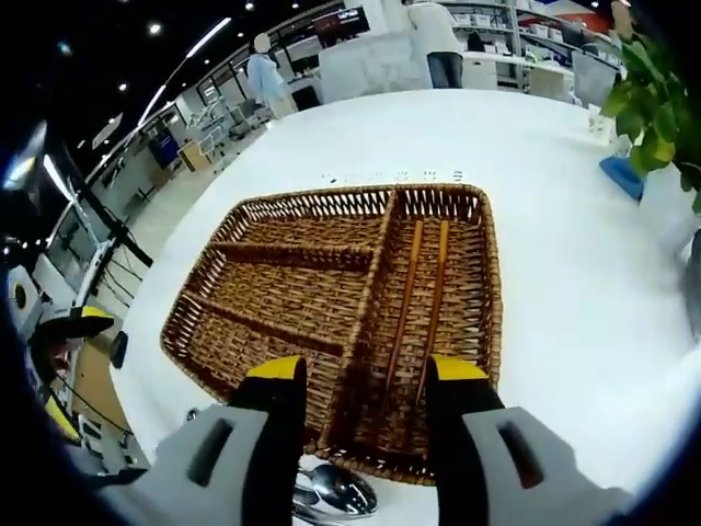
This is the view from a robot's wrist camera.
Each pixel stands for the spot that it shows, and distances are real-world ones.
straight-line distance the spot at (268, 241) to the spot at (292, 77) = 464 centimeters.
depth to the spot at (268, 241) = 31 centimeters.
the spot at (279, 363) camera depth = 9 centimeters.
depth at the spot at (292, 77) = 327 centimeters.
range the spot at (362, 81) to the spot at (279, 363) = 99 centimeters.
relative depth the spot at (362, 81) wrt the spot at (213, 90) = -291 centimeters.
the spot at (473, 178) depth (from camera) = 29 centimeters.
